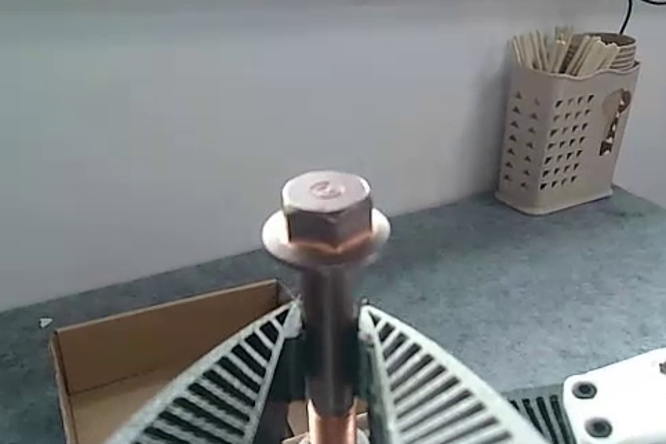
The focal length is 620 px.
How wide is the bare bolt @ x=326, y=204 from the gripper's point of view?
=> about 1.4 centimeters
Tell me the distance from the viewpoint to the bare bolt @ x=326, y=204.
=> about 9.8 centimeters
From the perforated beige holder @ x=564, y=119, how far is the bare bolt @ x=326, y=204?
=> about 61.7 centimeters
